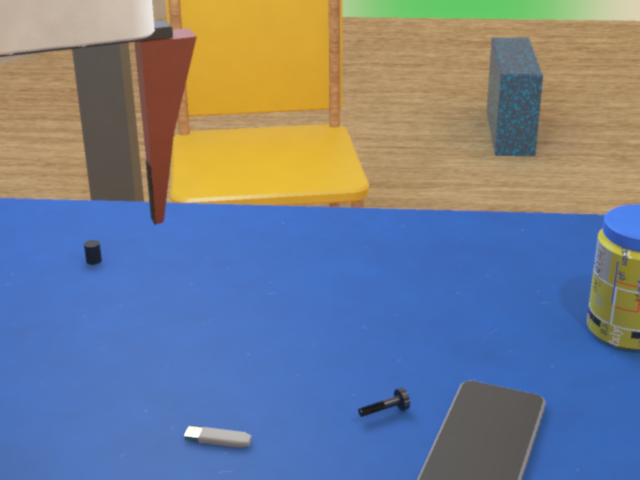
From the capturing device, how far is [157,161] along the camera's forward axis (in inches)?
21.13

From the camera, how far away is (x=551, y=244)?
1.122m

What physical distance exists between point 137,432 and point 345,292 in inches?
11.38

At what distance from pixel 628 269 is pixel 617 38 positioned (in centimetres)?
426.8

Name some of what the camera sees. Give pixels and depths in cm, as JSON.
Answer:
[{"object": "plug", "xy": [218, 437], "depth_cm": 81.1}, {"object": "cap", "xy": [92, 252], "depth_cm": 108.2}]

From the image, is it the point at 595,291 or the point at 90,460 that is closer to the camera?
the point at 90,460

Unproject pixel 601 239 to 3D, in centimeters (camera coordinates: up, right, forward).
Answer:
(0.0, 25.8, 91.5)

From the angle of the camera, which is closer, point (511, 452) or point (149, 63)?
point (149, 63)

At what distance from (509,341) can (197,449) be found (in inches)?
12.57

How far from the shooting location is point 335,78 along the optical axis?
2.472 m

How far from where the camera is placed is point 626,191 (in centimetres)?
327.5

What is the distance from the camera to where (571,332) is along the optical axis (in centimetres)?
96.0

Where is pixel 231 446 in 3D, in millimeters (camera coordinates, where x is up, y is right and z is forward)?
(-167, -72, 809)

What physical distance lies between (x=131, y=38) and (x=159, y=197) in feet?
0.318

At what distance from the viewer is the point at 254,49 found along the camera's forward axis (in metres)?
2.428

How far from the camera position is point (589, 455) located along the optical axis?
31.42 inches

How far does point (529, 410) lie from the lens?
83.8 cm

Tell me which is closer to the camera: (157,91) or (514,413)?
(157,91)
